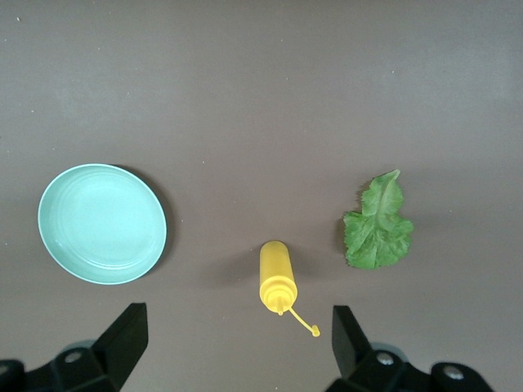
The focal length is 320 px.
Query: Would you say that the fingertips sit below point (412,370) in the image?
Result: no
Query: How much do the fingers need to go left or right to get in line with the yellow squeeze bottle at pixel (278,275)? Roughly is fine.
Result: right by 31 millimetres
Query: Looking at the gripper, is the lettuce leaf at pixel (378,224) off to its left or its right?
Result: right
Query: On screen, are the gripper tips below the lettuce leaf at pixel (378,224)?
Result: yes
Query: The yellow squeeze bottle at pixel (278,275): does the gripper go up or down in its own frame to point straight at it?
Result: down
